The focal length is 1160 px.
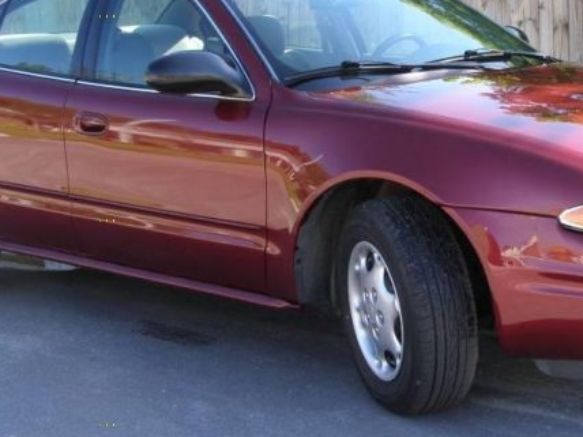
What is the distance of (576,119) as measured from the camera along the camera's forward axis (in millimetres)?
3914

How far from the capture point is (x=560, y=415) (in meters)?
4.16

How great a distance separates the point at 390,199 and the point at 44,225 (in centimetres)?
205

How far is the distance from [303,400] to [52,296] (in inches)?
87.6

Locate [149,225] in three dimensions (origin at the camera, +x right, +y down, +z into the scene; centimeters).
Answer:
(-59, 3, 491)

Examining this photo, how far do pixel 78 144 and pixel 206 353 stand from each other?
107 cm

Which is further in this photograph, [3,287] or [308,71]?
[3,287]

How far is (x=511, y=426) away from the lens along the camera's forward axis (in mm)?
4068

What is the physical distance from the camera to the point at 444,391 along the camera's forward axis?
157 inches

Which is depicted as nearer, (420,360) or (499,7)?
(420,360)

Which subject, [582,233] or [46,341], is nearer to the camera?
[582,233]

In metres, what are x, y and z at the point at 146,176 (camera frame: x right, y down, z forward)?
(-0.60, -0.18, 4.87)

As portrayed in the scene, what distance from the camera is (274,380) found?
4705mm

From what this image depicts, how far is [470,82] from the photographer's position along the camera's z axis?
4.43 metres

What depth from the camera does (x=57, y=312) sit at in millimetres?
5904

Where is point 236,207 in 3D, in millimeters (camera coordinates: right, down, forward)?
(-213, -43, 4550)

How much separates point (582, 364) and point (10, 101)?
10.1 ft

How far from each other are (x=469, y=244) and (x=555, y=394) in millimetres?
807

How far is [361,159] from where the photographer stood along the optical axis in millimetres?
4070

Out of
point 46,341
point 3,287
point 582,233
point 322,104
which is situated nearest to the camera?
point 582,233

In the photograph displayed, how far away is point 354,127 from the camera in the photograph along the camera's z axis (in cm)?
412

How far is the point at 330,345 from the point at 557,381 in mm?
1074

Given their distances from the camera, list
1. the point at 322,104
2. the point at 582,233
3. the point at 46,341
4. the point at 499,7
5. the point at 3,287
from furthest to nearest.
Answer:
the point at 499,7 → the point at 3,287 → the point at 46,341 → the point at 322,104 → the point at 582,233
